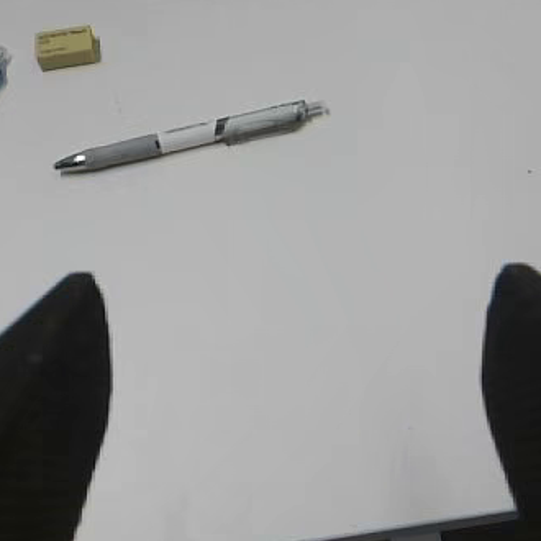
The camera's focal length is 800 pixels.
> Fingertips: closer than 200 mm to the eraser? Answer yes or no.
no
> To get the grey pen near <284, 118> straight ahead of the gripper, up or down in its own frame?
down
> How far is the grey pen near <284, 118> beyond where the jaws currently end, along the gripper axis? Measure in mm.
303 mm
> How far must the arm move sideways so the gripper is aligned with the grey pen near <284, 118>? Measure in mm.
left: 3 mm
